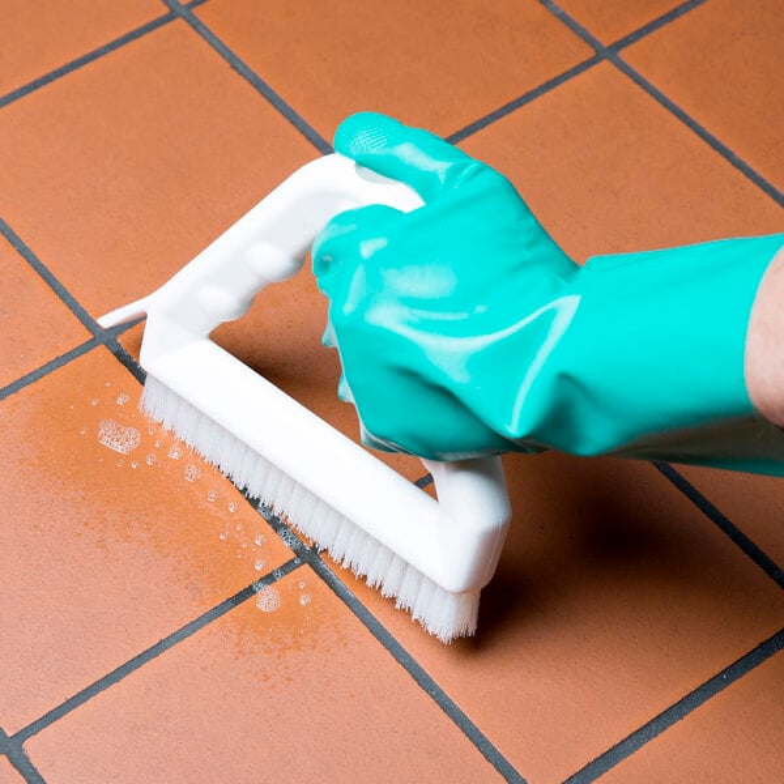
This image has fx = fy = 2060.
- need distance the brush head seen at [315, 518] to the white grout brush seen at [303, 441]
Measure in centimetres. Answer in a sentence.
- Taking depth into account, the brush head seen at [315, 518] and the white grout brush seen at [303, 441] are 4.4cm apart.
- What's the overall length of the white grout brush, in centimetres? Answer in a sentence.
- The estimate for the length of the white grout brush is 21.0cm.
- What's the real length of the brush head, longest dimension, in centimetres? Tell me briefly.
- The longest visible dimension of the brush head is 19.1cm.
